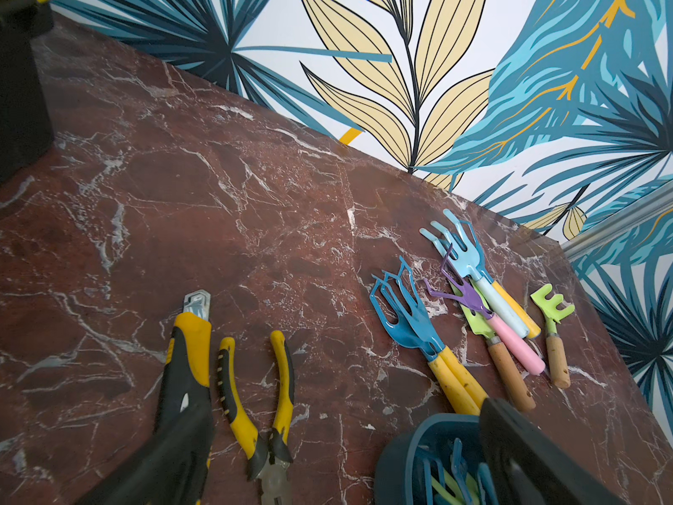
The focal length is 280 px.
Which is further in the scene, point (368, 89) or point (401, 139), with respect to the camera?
point (401, 139)

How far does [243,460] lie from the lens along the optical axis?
215 mm

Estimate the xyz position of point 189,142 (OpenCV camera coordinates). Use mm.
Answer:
(-176, -123, 344)

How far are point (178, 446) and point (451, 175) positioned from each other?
1.948ft

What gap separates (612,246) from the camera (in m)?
0.677

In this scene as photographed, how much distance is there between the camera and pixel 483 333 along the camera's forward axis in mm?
402

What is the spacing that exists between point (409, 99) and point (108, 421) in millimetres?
499

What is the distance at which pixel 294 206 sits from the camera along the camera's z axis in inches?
14.57

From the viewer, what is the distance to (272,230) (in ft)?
1.099

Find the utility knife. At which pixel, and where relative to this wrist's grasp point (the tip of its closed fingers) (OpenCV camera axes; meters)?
(189,346), offset (-0.116, 0.017, 0.127)

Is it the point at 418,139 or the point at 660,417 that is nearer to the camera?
the point at 418,139

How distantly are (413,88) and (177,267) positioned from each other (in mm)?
402

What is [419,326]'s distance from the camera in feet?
1.100

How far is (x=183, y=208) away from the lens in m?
0.298

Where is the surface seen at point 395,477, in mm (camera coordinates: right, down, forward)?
(44, 156, 209)

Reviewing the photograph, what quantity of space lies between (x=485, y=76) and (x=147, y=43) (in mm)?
481

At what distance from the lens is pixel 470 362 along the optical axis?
373 mm

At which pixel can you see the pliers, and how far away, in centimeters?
[283, 412], 23.1 centimeters

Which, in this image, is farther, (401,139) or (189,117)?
(401,139)
